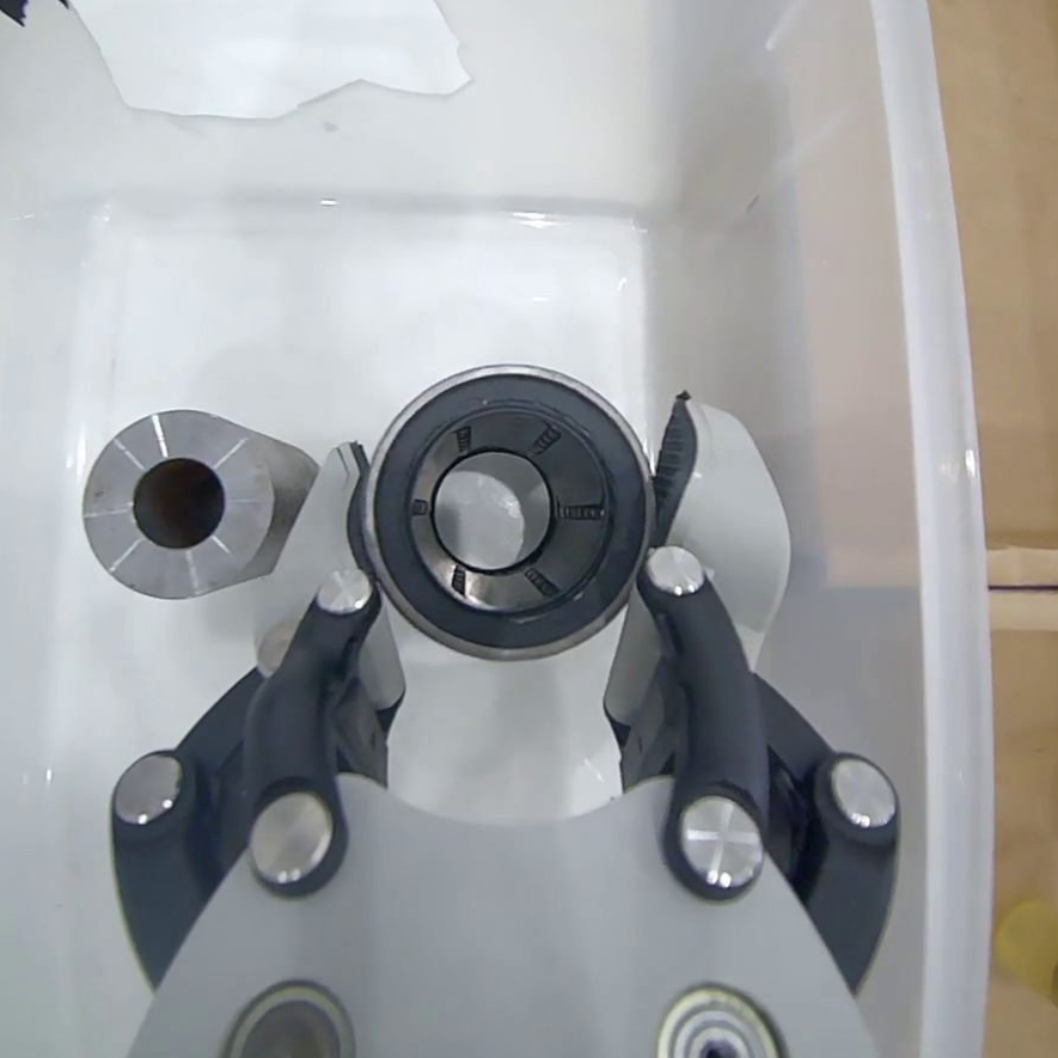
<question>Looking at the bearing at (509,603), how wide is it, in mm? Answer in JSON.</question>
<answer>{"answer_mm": 50}</answer>
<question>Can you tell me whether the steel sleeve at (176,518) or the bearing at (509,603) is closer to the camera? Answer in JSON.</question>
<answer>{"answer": "bearing"}</answer>
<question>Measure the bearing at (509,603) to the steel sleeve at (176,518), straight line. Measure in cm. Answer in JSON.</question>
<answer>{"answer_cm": 7.4}</answer>
